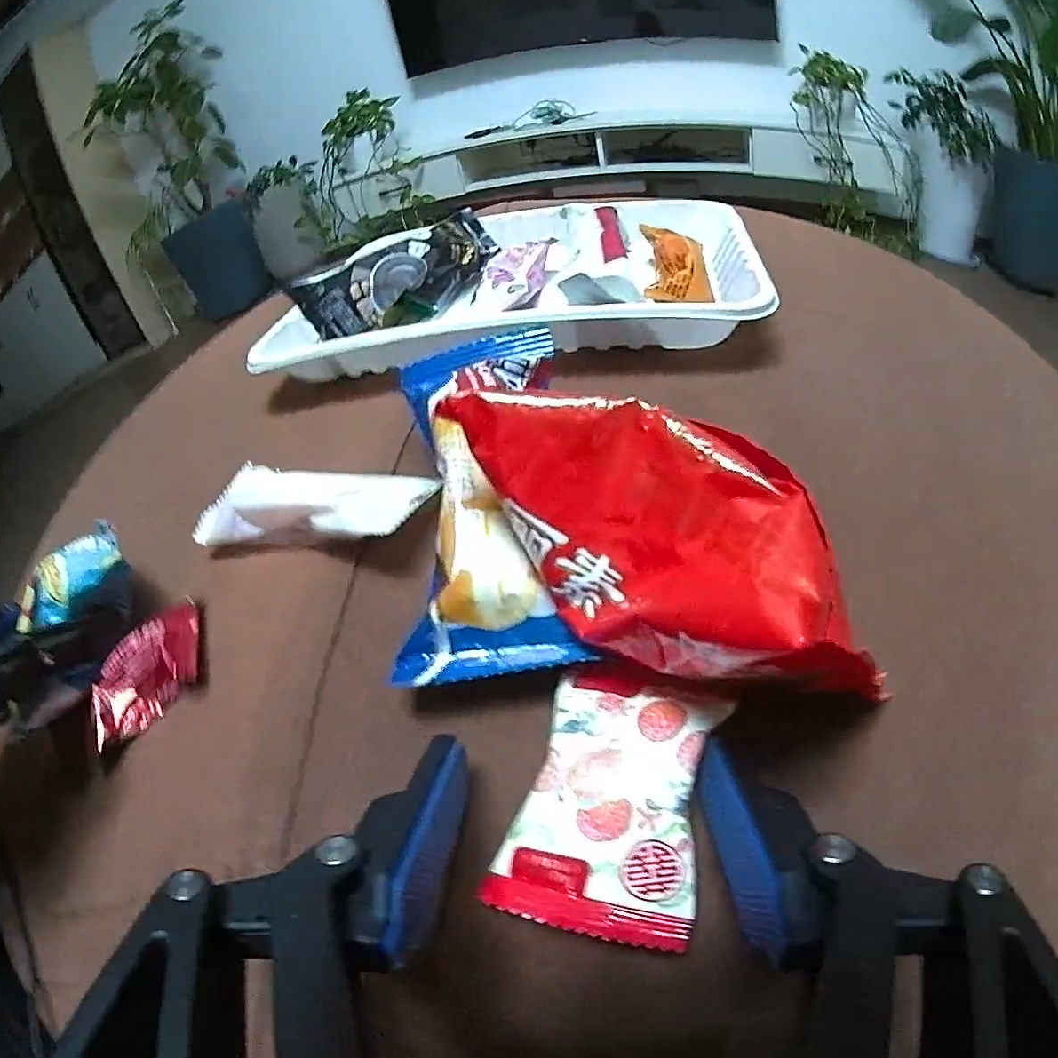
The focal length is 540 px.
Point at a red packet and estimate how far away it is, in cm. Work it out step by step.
Pixel: (672, 542)
Endpoints: (624, 656), (705, 423)
Size in the image = sqrt((705 - 624)^2 + (656 - 423)^2) = 247 px
Physical size: about 5.1 cm
Distance = focal length * physical size / size in the image = 540 * 5.1 / 247 = 11.1 cm
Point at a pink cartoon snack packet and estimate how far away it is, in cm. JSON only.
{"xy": [599, 847], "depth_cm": 10.4}
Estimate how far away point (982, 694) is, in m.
0.12
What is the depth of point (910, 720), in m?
0.12
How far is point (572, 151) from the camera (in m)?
1.44
